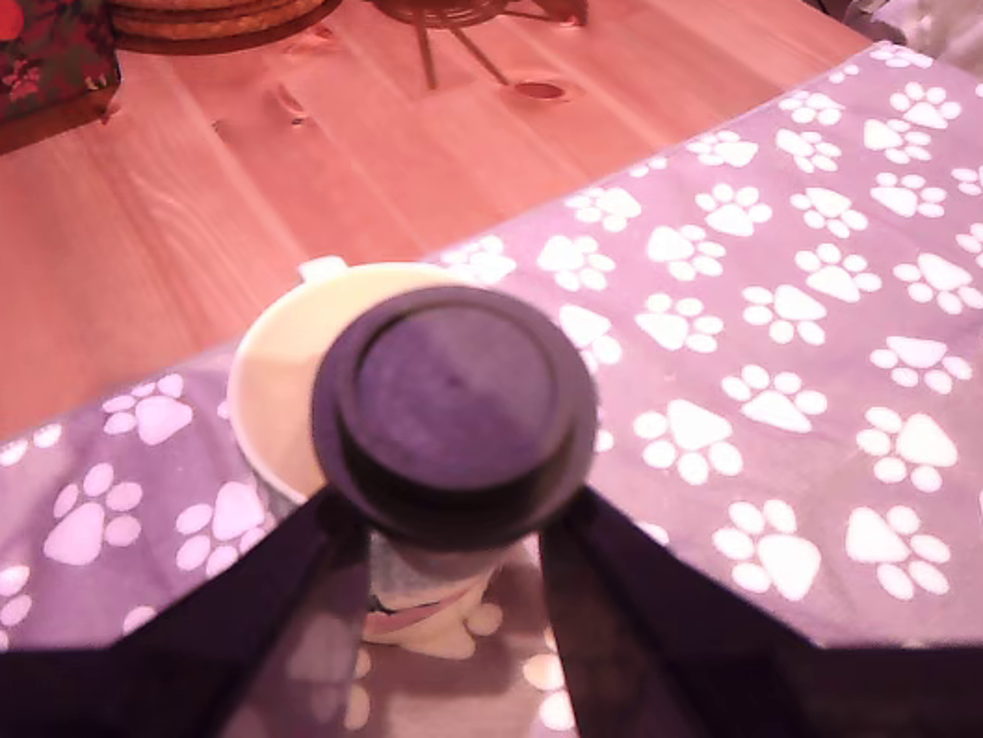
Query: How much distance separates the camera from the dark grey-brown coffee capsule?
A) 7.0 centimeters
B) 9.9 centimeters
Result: B)
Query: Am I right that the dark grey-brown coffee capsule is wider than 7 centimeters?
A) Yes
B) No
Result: B)
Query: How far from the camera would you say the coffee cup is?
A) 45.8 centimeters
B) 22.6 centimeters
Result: B)
